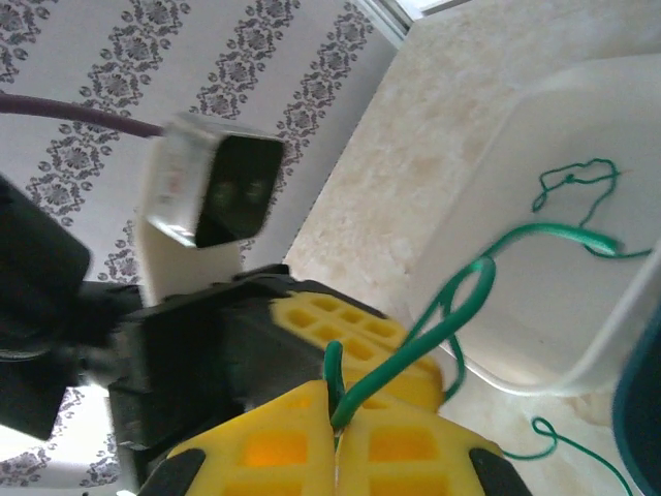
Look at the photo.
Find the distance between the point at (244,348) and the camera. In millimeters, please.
The camera is 136 mm from the point at (244,348).
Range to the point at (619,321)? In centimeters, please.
The point at (619,321) sits about 22.0 cm away.
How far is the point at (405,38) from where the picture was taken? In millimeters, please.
Depth: 694 mm.
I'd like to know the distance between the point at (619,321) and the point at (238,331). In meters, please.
The distance is about 0.207 m.
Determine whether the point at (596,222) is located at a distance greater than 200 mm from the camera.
Yes
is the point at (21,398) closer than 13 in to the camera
Yes
